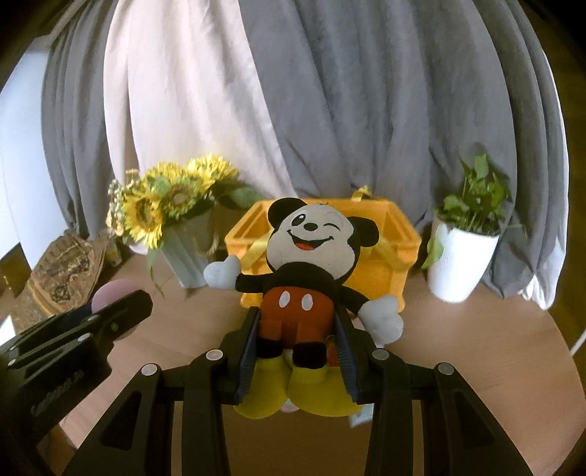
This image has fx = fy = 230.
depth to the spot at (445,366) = 6 cm
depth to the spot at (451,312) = 34 cm
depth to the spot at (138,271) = 53 cm
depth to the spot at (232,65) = 36 cm
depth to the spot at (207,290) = 45 cm
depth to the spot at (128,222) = 29 cm
